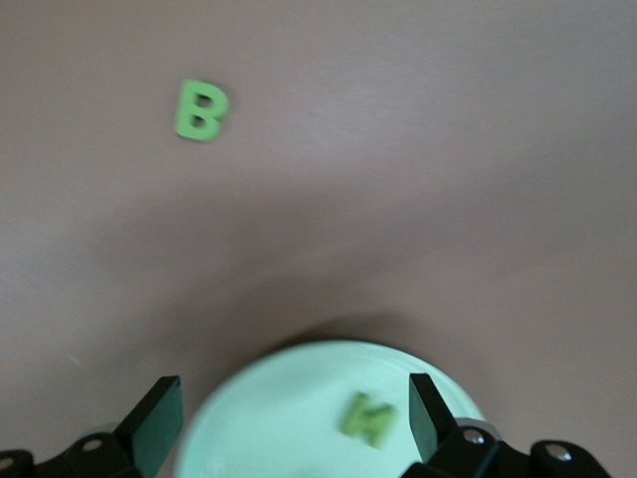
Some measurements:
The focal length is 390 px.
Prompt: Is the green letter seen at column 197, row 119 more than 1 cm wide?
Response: yes

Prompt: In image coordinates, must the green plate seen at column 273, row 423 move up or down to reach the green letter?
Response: up

